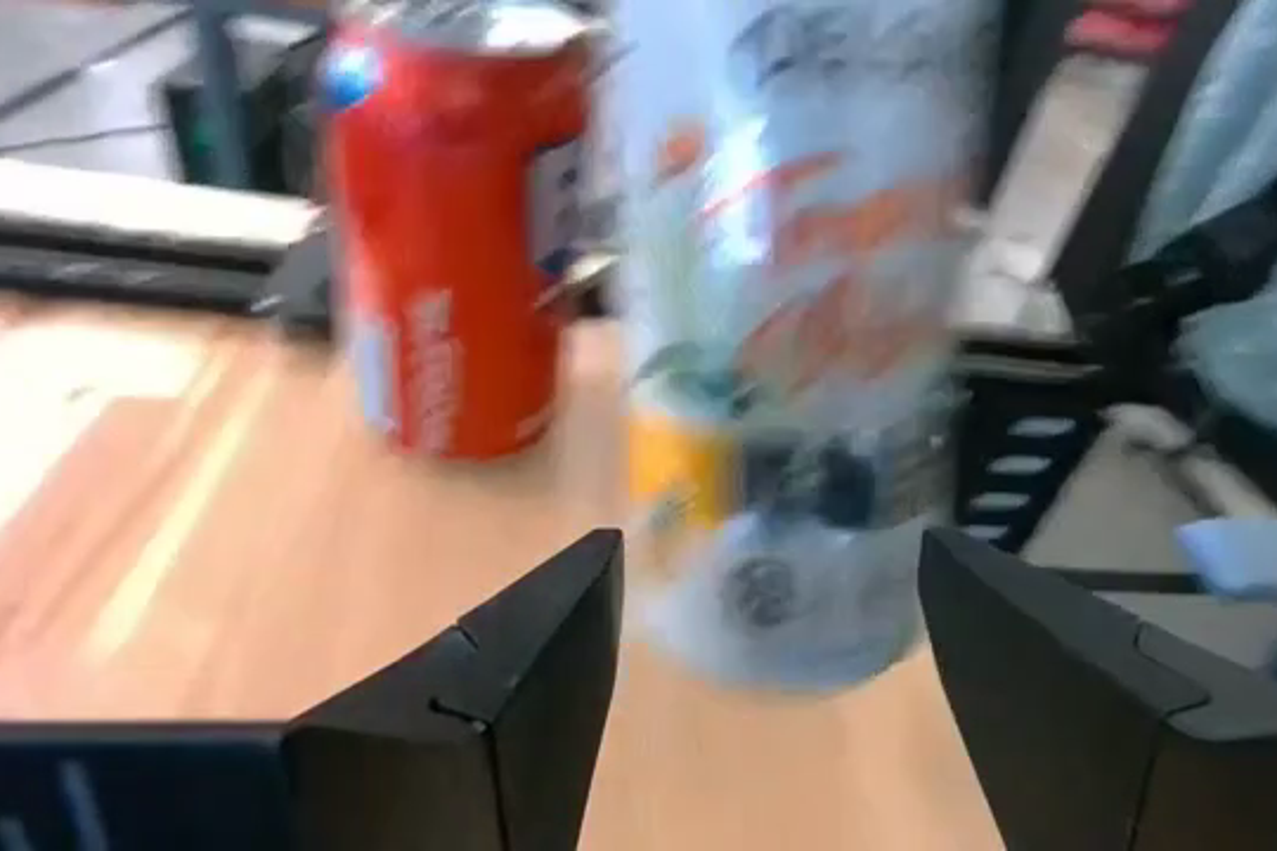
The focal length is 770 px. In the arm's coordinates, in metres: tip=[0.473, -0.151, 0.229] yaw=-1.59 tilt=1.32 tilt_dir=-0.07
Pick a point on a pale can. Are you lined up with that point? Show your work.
Pale can: at (802, 355)
Spot straight below the gripper: (744, 673)
Error right in the image ≈ -0.001 m
Error up in the image ≈ 0.017 m
Image right, in the arm's axes = (cos(yaw), sin(yaw)) = (cos(-1.59), sin(-1.59)) = (-0.019, -1.000)
Image up, in the arm's axes = (-sin(yaw), cos(yaw)) = (1.000, -0.019)
Move = error right * image right + error up * image up = -0.001 * (-0.019, -1.000) + 0.017 * (1.000, -0.019) = (0.017, 0.001) m
Goal = tip + move = (0.473, -0.151) + (0.017, 0.001) = (0.490, -0.150) m
Length of the move = sqrt(0.017^2 + 0.001^2) = 0.017 m
Lined up (within 0.02 m)? 0.017 < 0.02, so yes
